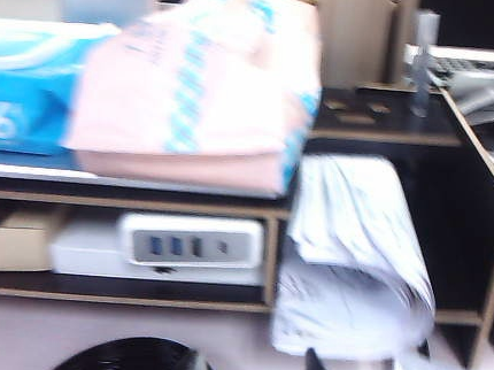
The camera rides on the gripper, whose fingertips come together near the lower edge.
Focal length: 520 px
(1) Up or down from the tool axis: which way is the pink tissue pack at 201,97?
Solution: Shift down.
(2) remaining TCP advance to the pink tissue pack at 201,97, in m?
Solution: The pink tissue pack at 201,97 is 0.177 m ahead.
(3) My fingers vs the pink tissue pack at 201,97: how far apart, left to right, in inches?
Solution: Looks like 1.9 in to the left.
